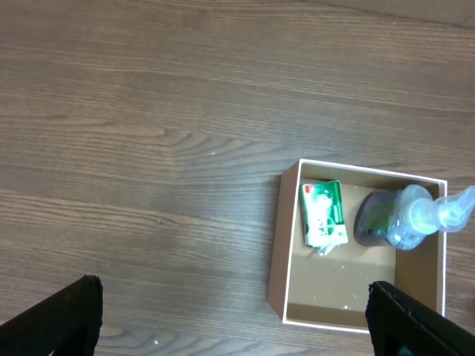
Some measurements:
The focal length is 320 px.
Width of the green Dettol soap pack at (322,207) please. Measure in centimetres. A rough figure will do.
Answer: 6 cm or so.
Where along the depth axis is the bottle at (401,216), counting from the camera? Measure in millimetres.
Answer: 369 mm.
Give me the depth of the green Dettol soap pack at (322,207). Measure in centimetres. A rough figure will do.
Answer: I'd estimate 44 cm.
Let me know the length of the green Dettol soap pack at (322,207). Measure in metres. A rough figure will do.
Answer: Maybe 0.10 m.
